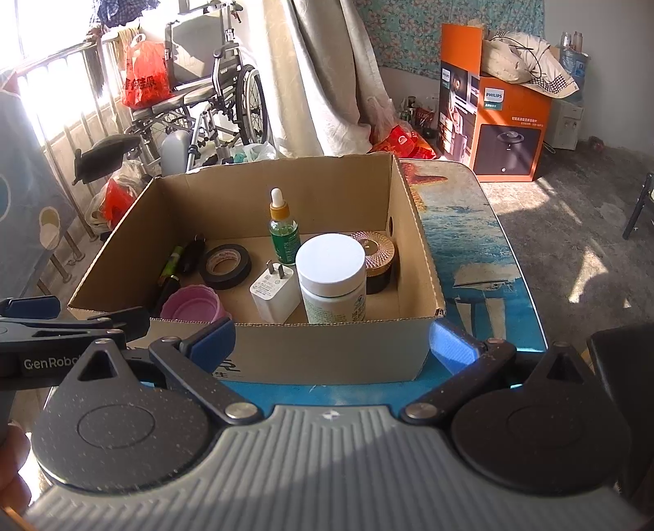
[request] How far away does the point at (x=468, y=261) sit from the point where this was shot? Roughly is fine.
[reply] 0.4 m
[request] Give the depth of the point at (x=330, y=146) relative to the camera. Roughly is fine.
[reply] 1.4 m
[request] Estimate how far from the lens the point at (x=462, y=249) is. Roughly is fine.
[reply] 0.4 m
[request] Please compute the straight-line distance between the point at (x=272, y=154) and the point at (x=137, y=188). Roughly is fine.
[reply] 0.7 m
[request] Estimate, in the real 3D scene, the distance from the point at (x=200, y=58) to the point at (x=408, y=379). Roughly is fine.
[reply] 1.8 m
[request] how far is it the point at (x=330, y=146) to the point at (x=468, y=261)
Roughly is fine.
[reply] 1.1 m
